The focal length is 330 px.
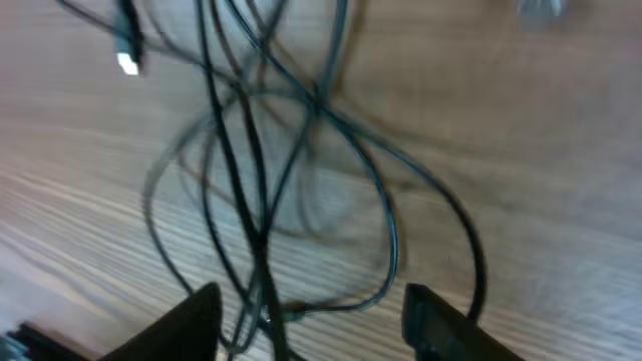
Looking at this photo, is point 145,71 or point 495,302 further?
point 145,71

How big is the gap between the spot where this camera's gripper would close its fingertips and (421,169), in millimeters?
76

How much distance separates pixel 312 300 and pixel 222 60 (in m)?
0.14

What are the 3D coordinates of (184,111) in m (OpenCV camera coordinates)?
(-0.076, -0.038, 0.184)

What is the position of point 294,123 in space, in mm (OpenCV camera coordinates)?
(-11, -27, 159)

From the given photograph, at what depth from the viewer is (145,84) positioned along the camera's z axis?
189 millimetres

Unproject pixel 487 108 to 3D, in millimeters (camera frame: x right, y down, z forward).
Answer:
(65, -27, 124)

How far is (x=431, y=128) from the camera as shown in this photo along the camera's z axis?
134 mm

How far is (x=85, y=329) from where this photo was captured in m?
0.33

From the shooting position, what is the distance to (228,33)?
0.516ft

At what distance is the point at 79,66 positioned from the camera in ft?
0.68

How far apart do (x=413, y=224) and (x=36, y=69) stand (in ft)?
0.88

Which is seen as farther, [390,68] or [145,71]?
[145,71]

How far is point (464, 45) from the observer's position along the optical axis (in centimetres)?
12.0

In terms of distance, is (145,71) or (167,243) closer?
(145,71)

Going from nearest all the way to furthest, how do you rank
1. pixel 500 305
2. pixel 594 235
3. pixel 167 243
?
pixel 594 235, pixel 500 305, pixel 167 243

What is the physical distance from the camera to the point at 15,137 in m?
0.26

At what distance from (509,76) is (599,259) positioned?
0.261 ft

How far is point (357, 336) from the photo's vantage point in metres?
0.19

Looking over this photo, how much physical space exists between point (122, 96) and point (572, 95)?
228 millimetres

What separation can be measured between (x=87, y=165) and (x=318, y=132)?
0.19 metres

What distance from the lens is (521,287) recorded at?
14.0 cm

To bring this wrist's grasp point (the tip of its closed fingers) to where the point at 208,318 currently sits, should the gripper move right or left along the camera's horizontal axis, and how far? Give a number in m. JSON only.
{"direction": "left", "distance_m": 0.027}

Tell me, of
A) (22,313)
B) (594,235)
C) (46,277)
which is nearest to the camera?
(594,235)

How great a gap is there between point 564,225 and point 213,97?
171 mm

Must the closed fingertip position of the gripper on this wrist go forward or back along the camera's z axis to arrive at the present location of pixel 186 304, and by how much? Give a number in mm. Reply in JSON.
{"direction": "back", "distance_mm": 19}

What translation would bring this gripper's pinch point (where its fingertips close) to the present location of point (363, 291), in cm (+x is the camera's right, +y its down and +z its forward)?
(2.5, 2.5, 8.0)
